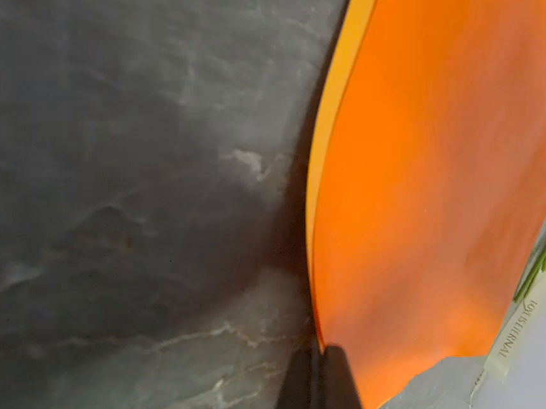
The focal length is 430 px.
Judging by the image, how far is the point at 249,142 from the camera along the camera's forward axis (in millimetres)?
89

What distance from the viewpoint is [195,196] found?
86mm

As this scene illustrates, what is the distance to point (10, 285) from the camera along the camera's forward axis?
2.73 inches

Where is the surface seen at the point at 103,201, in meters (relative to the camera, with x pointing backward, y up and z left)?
(-0.073, 0.001, 0.027)

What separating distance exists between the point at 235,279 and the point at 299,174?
28mm

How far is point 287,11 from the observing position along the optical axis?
0.079 m

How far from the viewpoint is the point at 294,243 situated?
0.119 metres

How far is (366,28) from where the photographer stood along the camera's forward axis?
0.309 feet

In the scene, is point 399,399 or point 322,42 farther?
point 399,399

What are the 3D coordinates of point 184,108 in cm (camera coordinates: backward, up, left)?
(-7.5, 1.6, 1.5)

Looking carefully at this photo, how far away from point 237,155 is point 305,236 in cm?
4.0

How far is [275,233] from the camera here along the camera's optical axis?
11.0cm

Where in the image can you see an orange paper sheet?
(483, 85)

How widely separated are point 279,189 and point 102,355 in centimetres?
4.7

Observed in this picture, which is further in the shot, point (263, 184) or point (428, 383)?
point (428, 383)

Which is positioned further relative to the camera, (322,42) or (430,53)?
(430,53)

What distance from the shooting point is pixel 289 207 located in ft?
0.359
